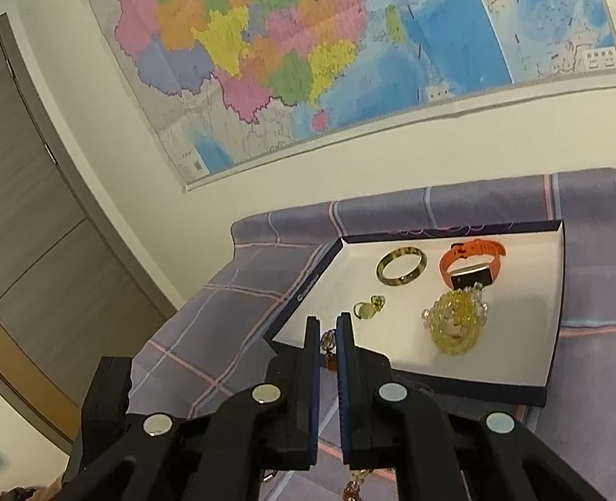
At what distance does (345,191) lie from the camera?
554 millimetres

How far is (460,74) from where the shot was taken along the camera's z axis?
324 mm

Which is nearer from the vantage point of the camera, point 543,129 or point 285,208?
point 543,129

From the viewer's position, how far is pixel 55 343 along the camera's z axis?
119.2cm

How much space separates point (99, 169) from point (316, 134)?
1175 mm

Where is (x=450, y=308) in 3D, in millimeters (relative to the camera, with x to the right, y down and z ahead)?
(133, 55, 301)

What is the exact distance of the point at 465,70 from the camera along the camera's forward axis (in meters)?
0.32

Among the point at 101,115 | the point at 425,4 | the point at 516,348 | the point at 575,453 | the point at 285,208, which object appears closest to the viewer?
the point at 575,453

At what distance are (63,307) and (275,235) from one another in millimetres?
1177

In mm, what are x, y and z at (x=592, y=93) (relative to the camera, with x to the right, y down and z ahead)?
(295, -163, 241)

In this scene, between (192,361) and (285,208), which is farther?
(285,208)

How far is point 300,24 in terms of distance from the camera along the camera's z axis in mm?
391

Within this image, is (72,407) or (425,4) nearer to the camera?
(425,4)

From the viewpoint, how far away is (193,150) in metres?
0.73

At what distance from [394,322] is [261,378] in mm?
163

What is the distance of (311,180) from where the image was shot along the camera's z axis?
0.58 metres

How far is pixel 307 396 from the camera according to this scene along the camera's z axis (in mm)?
81

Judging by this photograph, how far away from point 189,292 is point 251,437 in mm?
1482

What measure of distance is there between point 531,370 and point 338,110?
0.40 m

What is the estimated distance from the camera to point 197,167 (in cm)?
77.0

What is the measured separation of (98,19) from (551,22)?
95.4 cm

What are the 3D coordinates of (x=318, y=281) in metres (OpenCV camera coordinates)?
(0.014, 0.040, 0.452)

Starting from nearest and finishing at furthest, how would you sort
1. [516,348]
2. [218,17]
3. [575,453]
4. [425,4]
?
1. [575,453]
2. [516,348]
3. [425,4]
4. [218,17]
